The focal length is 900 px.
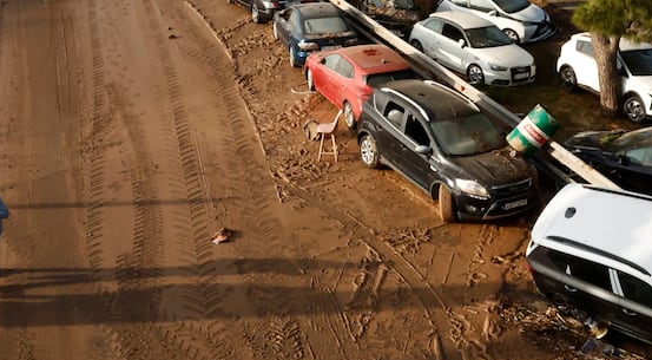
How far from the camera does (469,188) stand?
12.4 m

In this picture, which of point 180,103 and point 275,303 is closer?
point 275,303

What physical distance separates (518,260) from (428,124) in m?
2.41

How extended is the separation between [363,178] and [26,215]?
16.6 ft

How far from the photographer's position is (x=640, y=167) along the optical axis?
13458 millimetres

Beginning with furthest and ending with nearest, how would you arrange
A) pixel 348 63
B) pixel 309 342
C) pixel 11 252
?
pixel 348 63, pixel 11 252, pixel 309 342

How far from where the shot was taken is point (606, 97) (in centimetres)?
1747

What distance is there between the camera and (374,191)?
13808 mm

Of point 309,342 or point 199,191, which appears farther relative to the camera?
point 199,191

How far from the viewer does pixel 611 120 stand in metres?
17.4

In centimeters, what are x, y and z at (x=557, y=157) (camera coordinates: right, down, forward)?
(345, -34, 1342)

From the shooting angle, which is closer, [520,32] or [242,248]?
[242,248]

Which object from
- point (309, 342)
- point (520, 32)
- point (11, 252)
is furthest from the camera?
point (520, 32)

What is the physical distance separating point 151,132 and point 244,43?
5.58 m

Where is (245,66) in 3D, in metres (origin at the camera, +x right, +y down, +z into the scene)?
(-1.74, -2.46, 19.34)

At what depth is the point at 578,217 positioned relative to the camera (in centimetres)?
1051

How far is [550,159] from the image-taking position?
44.8 feet

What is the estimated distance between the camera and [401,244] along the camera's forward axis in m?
12.3

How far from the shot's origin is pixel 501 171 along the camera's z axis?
12.6 metres

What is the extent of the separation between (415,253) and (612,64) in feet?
24.2

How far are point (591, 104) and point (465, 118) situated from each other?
19.3 feet

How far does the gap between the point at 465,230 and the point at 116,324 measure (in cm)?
494

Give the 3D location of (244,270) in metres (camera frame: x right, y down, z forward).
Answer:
(-1.04, 1.15, 11.64)
